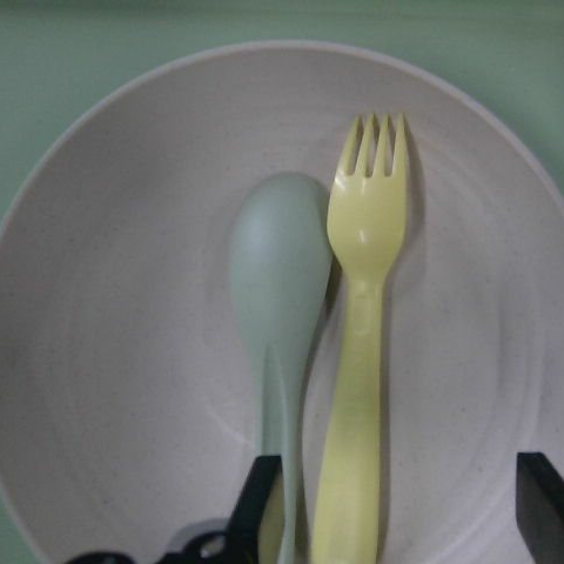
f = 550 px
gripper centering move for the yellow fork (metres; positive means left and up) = [0.01, 0.08]
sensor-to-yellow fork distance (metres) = 0.18
